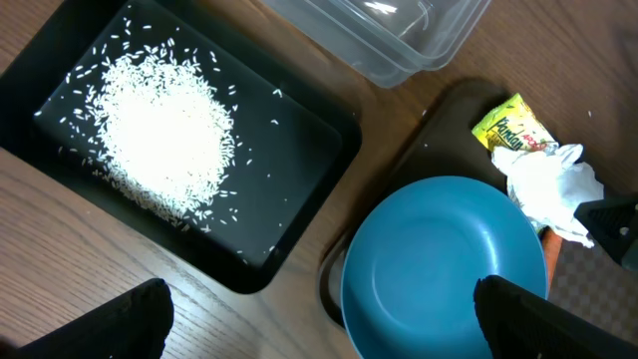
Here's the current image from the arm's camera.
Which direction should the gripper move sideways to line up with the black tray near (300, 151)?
left

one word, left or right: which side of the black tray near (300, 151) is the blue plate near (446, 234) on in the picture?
right

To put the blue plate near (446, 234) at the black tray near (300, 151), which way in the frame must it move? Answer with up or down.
up

